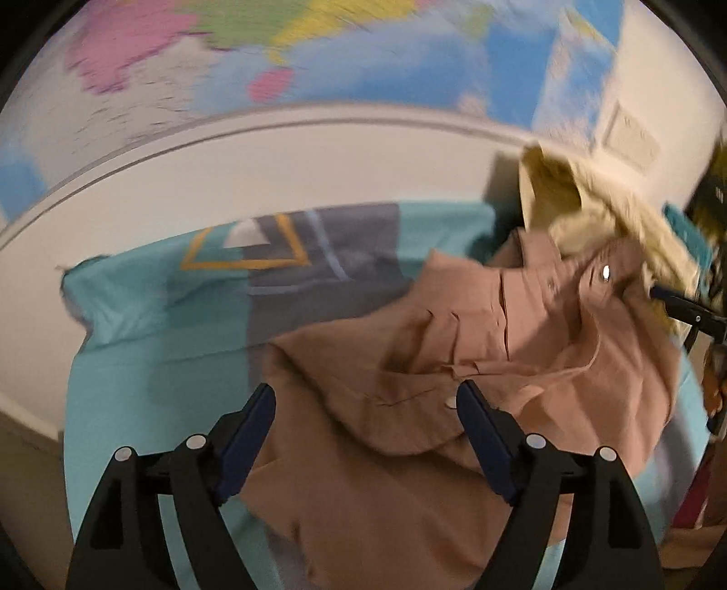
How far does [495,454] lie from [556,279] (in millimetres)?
237

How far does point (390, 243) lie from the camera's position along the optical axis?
11.72 inches

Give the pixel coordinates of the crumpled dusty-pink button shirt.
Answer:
[455, 363]

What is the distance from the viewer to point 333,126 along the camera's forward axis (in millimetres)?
198

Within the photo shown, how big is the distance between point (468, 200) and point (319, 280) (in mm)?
198

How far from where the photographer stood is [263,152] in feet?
0.651

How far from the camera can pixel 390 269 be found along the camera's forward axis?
29.4cm

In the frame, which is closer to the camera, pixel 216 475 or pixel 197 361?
pixel 216 475

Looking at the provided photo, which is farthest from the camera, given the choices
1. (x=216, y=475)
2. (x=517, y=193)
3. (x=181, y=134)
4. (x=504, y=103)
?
(x=517, y=193)

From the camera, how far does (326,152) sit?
0.216 m

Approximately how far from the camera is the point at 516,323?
21.2cm

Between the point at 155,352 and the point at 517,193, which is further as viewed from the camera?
the point at 517,193

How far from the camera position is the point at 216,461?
0.064 metres

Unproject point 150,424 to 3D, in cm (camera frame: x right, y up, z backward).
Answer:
(-18.0, -9.3, -17.2)

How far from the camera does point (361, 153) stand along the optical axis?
8.89 inches

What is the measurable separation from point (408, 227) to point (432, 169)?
0.069 metres

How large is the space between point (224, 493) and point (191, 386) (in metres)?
0.175

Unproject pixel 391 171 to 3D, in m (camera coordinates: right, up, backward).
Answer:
(0.026, 0.139, -0.249)
